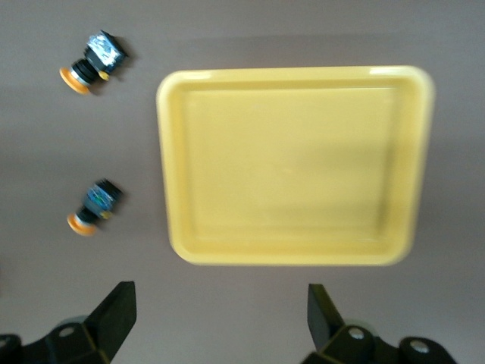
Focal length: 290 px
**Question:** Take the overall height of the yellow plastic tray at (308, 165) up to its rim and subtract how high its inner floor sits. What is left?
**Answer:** around 2.8 cm

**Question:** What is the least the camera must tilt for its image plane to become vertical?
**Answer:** around 74 degrees

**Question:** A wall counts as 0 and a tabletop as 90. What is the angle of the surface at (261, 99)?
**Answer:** around 88 degrees

